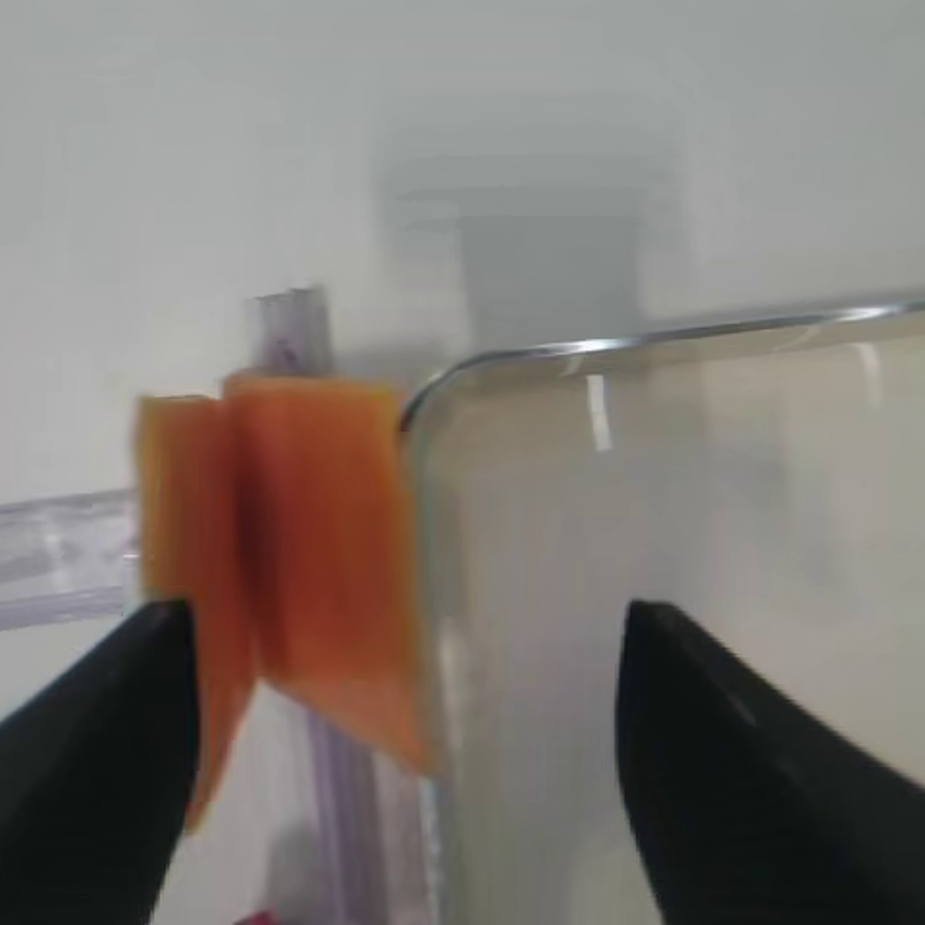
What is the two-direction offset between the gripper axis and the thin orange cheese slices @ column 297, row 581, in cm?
2.5cm left, 4.5cm down
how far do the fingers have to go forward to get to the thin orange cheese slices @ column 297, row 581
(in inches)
approx. 3.5in
